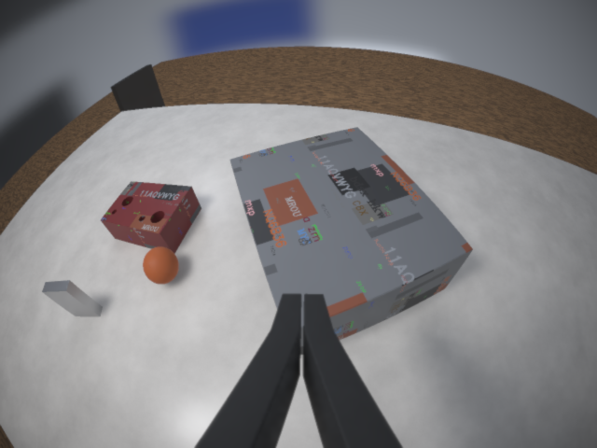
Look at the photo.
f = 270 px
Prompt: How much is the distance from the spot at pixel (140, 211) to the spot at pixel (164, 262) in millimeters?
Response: 97 millimeters

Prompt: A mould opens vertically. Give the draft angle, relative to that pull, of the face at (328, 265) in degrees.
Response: 90 deg

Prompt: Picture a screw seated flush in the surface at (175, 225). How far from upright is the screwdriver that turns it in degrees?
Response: 90 deg

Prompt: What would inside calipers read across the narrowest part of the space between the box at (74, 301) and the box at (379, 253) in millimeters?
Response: 215 millimeters

